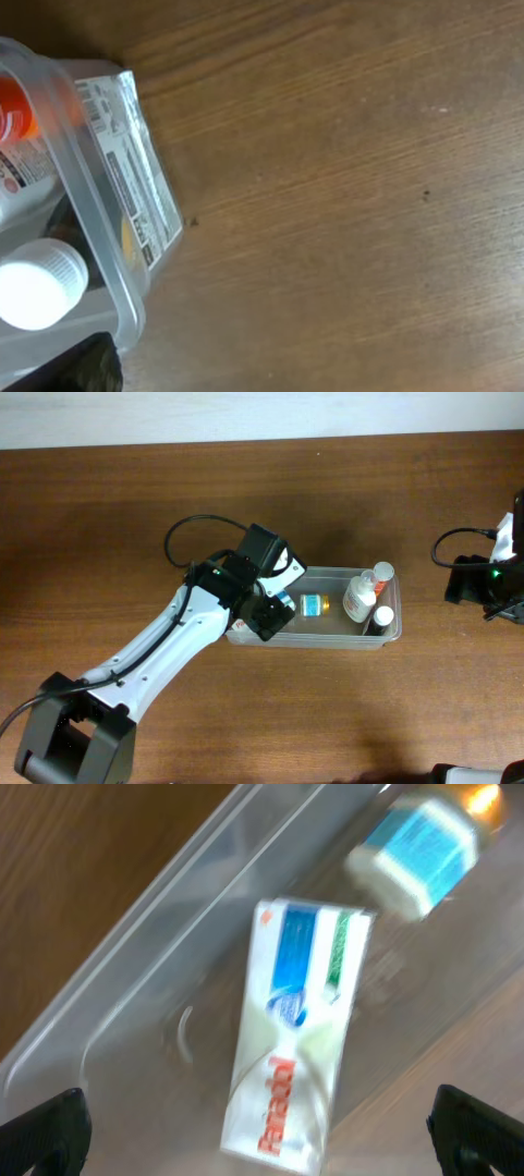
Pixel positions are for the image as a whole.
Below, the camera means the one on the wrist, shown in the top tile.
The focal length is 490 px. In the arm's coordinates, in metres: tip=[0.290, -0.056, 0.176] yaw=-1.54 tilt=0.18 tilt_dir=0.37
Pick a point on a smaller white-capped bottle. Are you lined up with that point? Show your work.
Smaller white-capped bottle: at (37, 284)
Spot straight below the gripper: (335, 156)
Gap right in the picture ≈ -0.104 m
Gap up in the picture ≈ -0.024 m
Picture right, in the arm's axes = (cos(yaw), sin(yaw)) = (cos(-1.54), sin(-1.54)) = (0.031, -1.000)
Picture up, in the arm's axes = (-sin(yaw), cos(yaw)) = (1.000, 0.031)
Move = gap right * picture right + gap up * picture up = -0.104 * (0.031, -1.000) + (-0.024) * (1.000, 0.031) = (-0.027, 0.103) m
Goal = tip + move = (0.290, -0.056) + (-0.027, 0.103) = (0.263, 0.047) m
Length of the move = sqrt((-0.027)^2 + 0.103^2) = 0.106 m
Lined up (within 0.02 m)? 0.106 >= 0.02, so no
